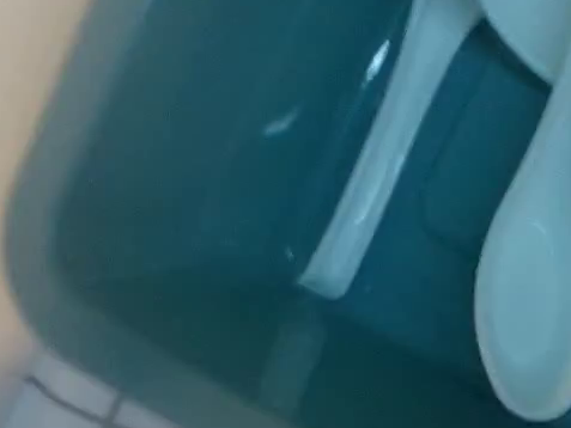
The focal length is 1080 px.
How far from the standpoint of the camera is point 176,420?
24.0 centimetres

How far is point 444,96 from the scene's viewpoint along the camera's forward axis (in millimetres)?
310

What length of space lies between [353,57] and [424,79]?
0.02 m

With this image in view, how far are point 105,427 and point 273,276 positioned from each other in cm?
7.2

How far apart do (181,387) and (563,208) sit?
0.11 meters

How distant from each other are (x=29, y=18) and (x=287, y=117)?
3.07 inches

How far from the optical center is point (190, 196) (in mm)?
291

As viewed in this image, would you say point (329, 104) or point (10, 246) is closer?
point (10, 246)

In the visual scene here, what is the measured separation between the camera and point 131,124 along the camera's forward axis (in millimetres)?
268

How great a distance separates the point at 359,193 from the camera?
1.021 ft

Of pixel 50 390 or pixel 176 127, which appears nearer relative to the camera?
pixel 176 127

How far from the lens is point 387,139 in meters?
0.31

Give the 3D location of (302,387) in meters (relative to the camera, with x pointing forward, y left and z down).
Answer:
(0.255, -0.004, 0.041)

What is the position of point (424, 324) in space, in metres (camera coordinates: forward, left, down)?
(0.308, -0.039, 0.032)

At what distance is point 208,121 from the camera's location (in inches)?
11.24

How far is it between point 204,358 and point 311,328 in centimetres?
5.2

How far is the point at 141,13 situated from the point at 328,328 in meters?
0.10

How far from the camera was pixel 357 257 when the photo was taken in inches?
12.36

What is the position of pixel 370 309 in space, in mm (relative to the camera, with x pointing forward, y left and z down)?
(315, -24, 28)

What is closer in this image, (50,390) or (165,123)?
(165,123)

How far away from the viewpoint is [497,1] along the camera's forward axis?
0.29 meters
